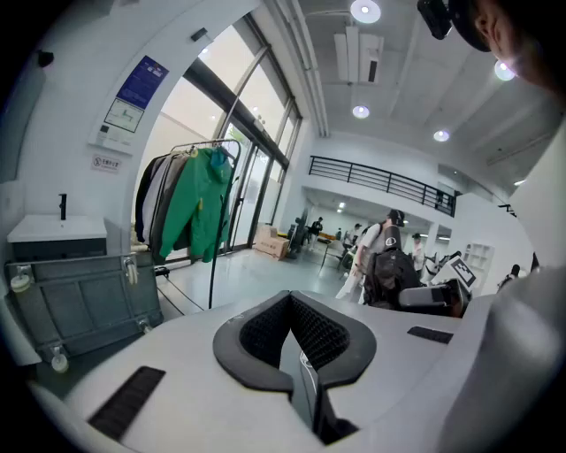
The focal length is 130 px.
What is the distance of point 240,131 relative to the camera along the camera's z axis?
84.94 inches

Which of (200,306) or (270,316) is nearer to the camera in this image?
(270,316)

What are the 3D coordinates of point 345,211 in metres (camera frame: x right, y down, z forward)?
(2.357, -0.613, 5.015)

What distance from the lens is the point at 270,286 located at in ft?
6.65

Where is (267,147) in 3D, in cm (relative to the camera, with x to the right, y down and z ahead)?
(-44.2, -191.3, 293.0)

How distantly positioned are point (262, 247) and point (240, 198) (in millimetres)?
1327

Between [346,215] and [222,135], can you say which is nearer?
[222,135]

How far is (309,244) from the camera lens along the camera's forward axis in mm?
4973

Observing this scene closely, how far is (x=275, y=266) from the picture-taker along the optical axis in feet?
9.32

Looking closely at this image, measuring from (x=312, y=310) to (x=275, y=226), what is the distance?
13.795 feet

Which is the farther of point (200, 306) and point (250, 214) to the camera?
point (250, 214)

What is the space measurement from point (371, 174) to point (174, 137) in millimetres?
5669

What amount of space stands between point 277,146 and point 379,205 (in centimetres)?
412.2

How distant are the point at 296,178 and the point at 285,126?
169.1 cm

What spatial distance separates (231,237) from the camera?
277.0cm

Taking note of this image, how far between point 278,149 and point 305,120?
2.14m

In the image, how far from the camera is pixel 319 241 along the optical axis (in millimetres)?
5347

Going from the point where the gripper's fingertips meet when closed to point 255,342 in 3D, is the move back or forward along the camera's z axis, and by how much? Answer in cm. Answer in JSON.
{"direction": "back", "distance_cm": 4.7}

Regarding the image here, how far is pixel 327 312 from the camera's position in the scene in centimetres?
6.9

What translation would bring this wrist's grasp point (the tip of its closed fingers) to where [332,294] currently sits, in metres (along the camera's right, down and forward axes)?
(0.873, 1.217, 2.157)

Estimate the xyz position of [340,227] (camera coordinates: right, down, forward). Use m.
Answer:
(2.185, 0.055, 5.071)

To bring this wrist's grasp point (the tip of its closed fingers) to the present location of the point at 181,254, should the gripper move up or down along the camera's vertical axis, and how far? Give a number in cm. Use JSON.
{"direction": "down", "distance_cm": 37.7}

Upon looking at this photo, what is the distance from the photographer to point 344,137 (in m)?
4.60

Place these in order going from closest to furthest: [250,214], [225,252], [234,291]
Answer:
[234,291] < [225,252] < [250,214]

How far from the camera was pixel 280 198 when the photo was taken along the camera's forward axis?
4.27m

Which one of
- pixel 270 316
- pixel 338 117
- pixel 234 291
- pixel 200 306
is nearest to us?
pixel 270 316

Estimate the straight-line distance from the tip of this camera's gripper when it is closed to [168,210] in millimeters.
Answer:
771
